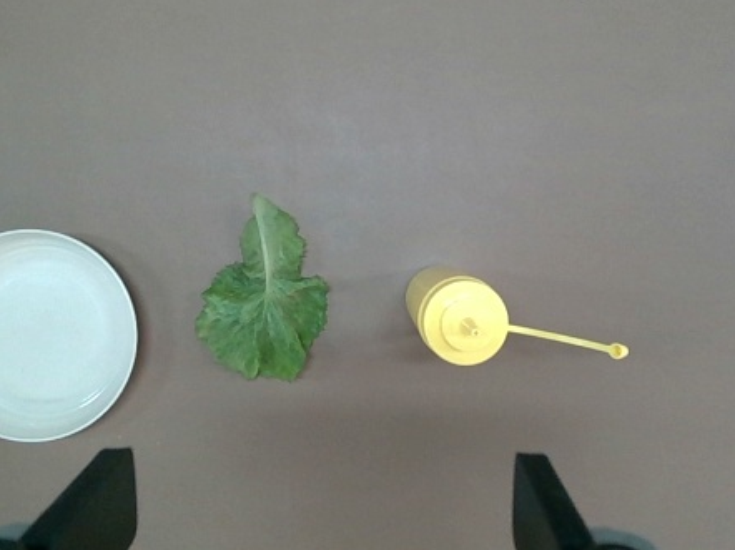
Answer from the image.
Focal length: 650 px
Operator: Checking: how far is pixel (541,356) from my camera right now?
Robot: 62.7 centimeters.
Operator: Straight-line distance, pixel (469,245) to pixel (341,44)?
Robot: 22.9 centimeters.
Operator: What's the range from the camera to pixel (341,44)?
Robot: 60.5 centimeters.
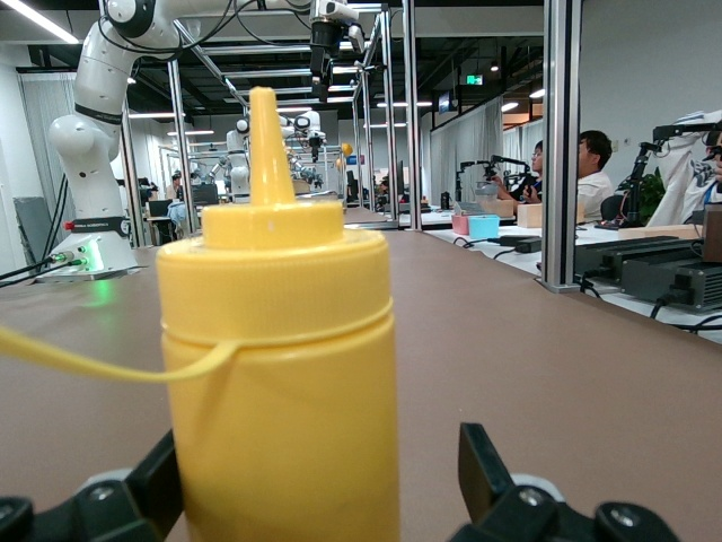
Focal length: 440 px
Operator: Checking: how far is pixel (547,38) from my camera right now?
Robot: 68.0 centimeters.
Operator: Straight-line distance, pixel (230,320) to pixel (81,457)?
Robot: 29.9 centimeters.
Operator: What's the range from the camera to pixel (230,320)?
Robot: 9.3 centimeters.
